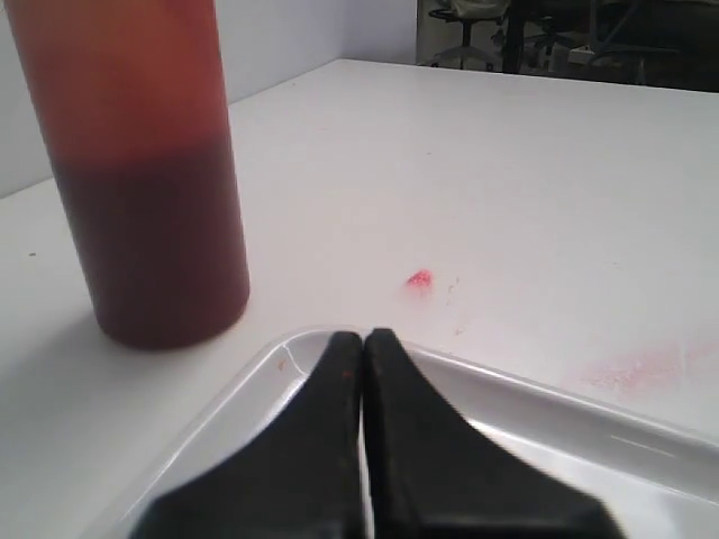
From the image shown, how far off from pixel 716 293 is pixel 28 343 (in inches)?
13.04

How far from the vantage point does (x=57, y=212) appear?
0.373 metres

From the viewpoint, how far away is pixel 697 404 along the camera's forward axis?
0.707ft

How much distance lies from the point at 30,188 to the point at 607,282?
1.283 feet

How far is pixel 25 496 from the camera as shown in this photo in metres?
0.187

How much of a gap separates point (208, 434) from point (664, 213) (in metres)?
0.304

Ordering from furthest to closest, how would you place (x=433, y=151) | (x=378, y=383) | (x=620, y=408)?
1. (x=433, y=151)
2. (x=620, y=408)
3. (x=378, y=383)

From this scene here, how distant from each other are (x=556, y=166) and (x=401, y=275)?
0.196 metres

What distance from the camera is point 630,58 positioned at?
2586 millimetres

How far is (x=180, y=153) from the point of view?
21.1 centimetres

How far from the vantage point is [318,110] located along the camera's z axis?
56.4cm

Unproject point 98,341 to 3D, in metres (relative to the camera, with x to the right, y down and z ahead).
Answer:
(-0.119, 0.045, 0.257)

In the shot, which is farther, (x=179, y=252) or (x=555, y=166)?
(x=555, y=166)

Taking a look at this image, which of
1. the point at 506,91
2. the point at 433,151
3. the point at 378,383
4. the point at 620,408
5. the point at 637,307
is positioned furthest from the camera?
the point at 506,91

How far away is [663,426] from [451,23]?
3.849 meters

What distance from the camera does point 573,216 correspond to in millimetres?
354

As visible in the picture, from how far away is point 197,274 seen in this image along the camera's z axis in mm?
238

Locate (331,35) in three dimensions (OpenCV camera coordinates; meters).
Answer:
(-0.033, -0.273, 0.724)

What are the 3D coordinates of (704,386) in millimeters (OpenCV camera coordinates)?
(139, 57, 224)

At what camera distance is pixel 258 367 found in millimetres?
233

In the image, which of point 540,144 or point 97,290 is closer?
point 97,290

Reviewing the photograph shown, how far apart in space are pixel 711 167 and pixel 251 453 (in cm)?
45.2

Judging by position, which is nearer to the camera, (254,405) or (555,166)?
(254,405)
